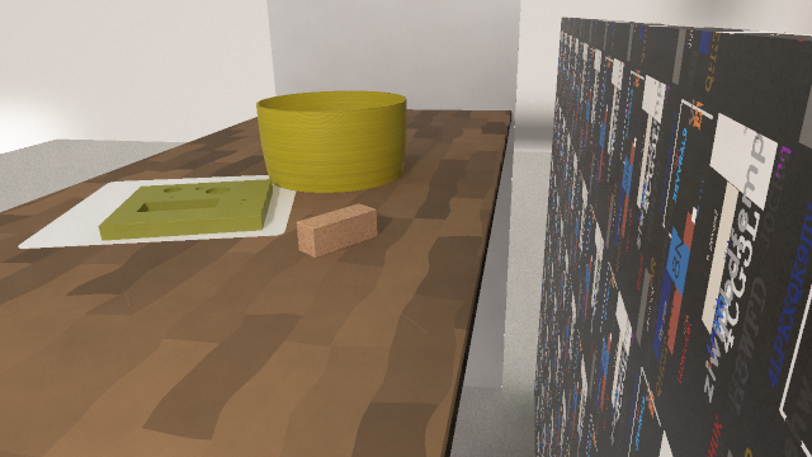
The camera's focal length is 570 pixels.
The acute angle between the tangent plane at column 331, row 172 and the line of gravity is 6 deg.
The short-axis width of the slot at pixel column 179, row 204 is 4.1 centimetres.
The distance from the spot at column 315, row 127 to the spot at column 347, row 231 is 23.2 centimetres.
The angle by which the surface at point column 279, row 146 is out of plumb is 3 deg.
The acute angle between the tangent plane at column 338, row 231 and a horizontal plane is 90 deg.
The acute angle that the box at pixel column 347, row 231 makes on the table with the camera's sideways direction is 44 deg.
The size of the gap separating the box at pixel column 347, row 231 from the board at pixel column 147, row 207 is 8.8 centimetres.
